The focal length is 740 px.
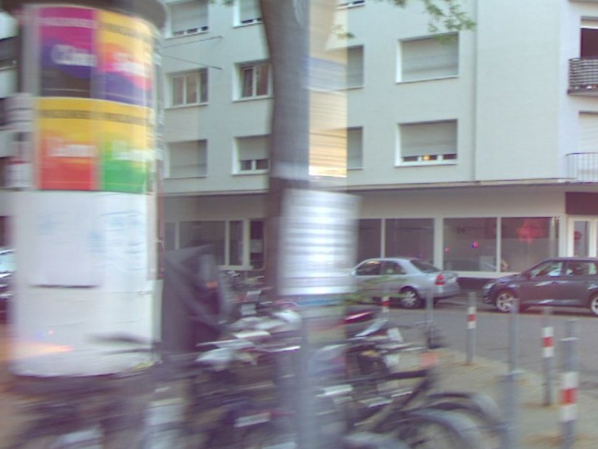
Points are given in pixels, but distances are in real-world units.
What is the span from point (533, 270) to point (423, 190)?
6.08m

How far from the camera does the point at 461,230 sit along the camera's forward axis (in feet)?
84.5

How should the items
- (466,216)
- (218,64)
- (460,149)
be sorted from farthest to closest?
1. (466,216)
2. (460,149)
3. (218,64)

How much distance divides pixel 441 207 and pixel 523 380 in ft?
51.4

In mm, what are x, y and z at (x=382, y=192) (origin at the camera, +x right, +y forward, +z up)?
(2897, 25024, 1040)

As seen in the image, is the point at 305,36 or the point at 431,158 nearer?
the point at 305,36

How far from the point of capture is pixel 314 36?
2162mm

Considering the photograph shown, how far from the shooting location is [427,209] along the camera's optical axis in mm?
24378

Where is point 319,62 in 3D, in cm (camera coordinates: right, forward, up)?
(7, 226, 47)

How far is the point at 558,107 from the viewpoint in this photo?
21.9m

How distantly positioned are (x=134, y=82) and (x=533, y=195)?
1735 cm

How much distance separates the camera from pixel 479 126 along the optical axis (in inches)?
913

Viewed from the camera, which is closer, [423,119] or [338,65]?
[338,65]

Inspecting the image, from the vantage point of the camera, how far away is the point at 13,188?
7.46m

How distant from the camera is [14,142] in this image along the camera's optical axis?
293 inches

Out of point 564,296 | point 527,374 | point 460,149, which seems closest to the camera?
point 527,374

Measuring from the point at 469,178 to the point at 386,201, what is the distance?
10.1 ft

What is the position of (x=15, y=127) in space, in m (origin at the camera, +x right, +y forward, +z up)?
(-2.73, 7.43, 0.90)

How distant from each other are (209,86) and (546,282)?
18.3 meters

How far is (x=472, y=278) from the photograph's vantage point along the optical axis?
23699 millimetres

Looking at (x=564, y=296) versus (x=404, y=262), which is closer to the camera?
(x=564, y=296)

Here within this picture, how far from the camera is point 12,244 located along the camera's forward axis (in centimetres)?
746

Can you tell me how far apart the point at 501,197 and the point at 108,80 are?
1772 cm
